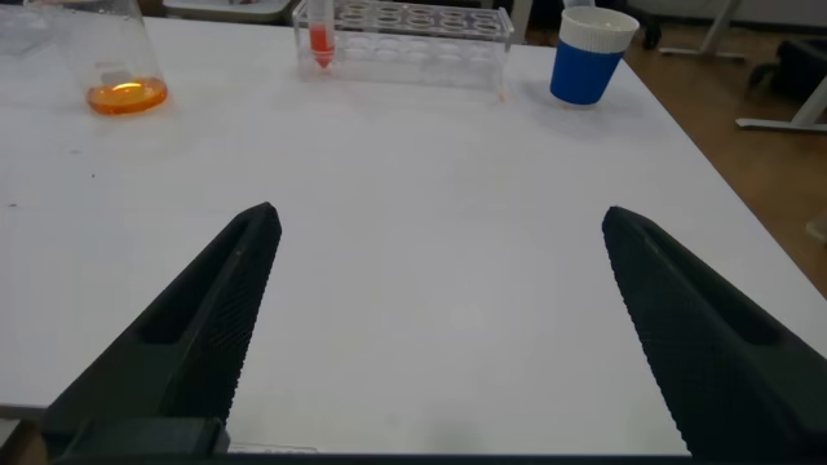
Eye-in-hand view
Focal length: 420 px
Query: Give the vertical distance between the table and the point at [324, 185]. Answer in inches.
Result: 0.0 inches.
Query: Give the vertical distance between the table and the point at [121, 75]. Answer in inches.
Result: 1.5 inches.
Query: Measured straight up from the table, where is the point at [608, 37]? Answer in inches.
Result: 3.4 inches.
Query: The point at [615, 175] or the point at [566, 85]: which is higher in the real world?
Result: The point at [566, 85].
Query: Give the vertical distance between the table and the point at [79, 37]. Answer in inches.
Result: 2.9 inches.
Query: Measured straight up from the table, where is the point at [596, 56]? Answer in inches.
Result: 2.6 inches.
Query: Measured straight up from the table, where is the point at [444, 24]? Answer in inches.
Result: 2.6 inches.
